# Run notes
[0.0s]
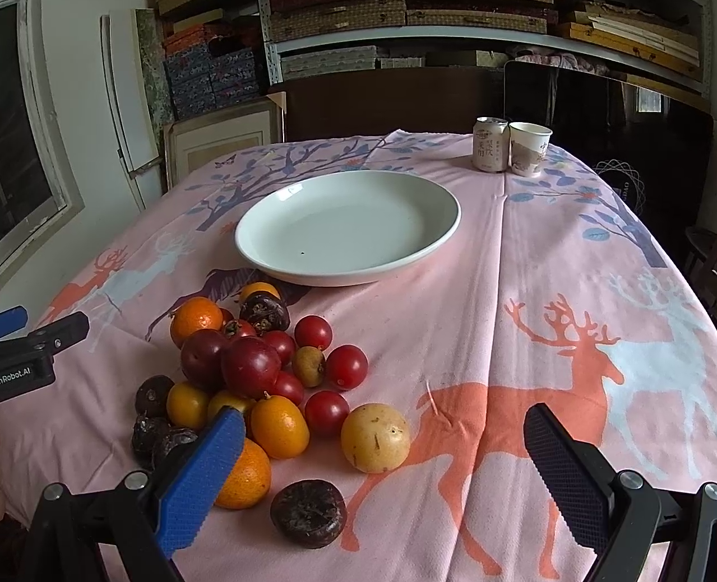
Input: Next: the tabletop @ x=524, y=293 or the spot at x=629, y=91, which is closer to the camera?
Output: Between the tabletop @ x=524, y=293 and the spot at x=629, y=91, the one closer to the camera is the tabletop @ x=524, y=293.
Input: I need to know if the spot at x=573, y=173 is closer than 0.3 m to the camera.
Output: no
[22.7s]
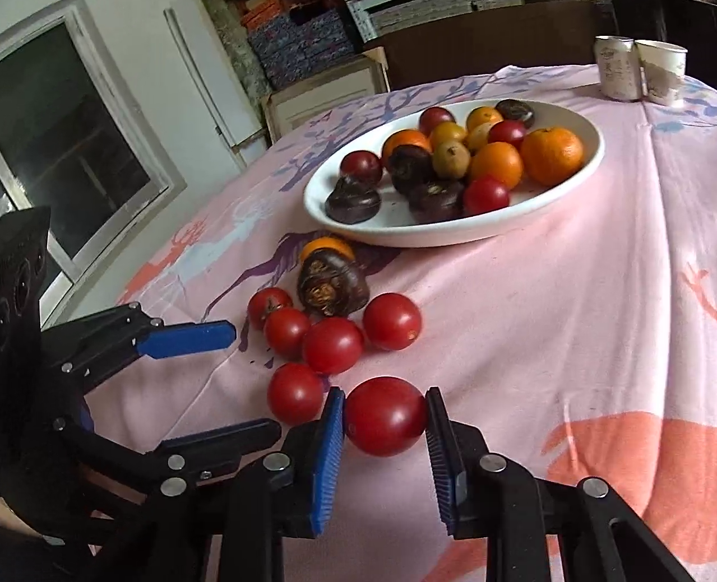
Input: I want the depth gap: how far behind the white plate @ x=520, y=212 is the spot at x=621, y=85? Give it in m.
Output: The spot at x=621, y=85 sits deeper in the scene than the white plate @ x=520, y=212, by 0.123 m.
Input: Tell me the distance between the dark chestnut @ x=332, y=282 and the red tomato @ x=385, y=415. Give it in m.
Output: The segment joining the dark chestnut @ x=332, y=282 and the red tomato @ x=385, y=415 has a length of 0.103 m.
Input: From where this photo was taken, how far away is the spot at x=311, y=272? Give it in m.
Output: The spot at x=311, y=272 is at a depth of 0.198 m.
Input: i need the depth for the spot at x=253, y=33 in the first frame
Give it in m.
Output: Seen from the camera, the spot at x=253, y=33 in the first frame lies at a depth of 1.233 m.
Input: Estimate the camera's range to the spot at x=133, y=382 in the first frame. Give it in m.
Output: From the lens, the spot at x=133, y=382 in the first frame is about 0.265 m away.
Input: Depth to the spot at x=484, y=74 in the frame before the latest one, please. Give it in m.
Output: The distance between the lens and the spot at x=484, y=74 in the frame before the latest one is 1.033 m.
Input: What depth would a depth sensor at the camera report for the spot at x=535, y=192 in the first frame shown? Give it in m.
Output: The spot at x=535, y=192 in the first frame shown appears at a camera distance of 0.453 m.
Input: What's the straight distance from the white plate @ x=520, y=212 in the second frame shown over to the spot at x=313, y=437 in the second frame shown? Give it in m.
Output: The straight-line distance between the white plate @ x=520, y=212 in the second frame shown and the spot at x=313, y=437 in the second frame shown is 0.149 m.
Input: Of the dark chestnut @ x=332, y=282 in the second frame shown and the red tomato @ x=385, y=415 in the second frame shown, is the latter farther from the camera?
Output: no
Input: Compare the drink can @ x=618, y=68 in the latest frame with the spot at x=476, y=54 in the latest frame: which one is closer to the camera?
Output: Looking at the drink can @ x=618, y=68 in the latest frame and the spot at x=476, y=54 in the latest frame, what sits nearer the lens is the drink can @ x=618, y=68 in the latest frame.
